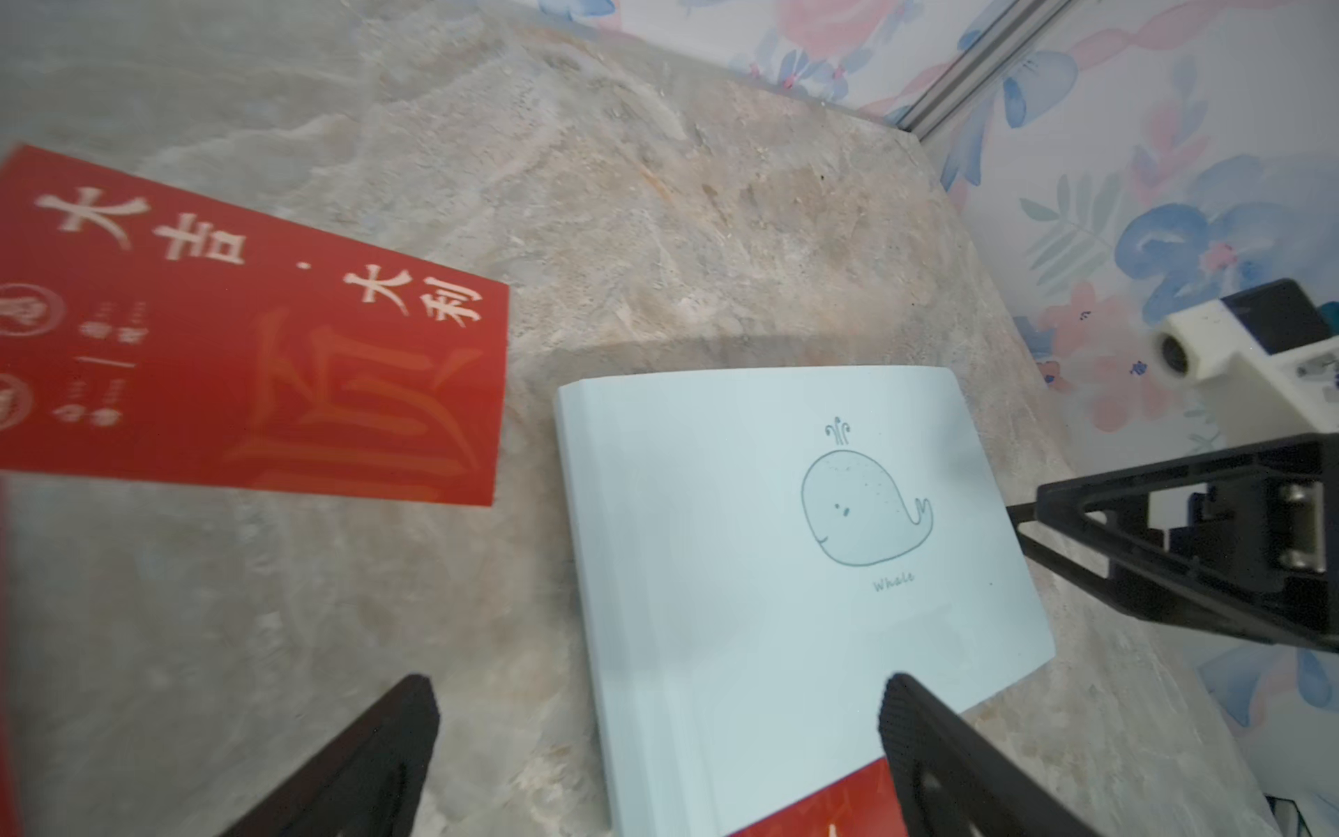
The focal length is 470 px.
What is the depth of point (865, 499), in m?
0.207
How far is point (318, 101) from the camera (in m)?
0.189
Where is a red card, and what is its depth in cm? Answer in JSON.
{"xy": [225, 347], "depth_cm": 14.3}
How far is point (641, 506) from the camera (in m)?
0.167
